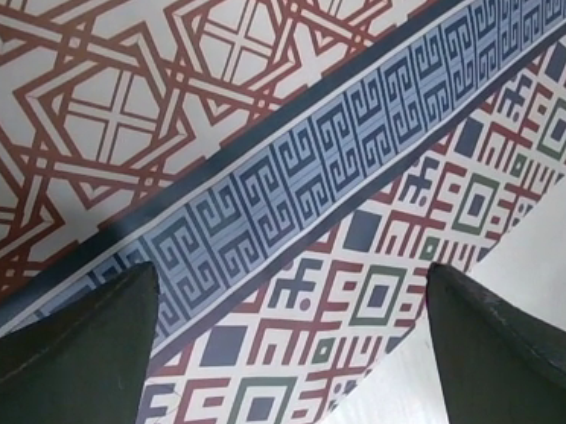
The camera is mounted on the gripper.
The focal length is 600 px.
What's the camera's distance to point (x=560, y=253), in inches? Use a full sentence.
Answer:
Relative to the camera, point (x=560, y=253) sits at a depth of 13.0 in.
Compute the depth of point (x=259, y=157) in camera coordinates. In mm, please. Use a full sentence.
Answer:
The distance between the lens and point (x=259, y=157) is 169 mm.
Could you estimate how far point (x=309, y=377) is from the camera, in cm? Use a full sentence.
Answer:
The range from the camera to point (x=309, y=377) is 22.0 cm.
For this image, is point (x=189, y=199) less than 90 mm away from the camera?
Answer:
No
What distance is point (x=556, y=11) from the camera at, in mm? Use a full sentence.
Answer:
The range from the camera to point (x=556, y=11) is 238 mm.
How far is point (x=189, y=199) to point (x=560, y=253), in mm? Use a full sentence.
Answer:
As the crow flies, point (x=189, y=199) to point (x=560, y=253) is 250 mm.
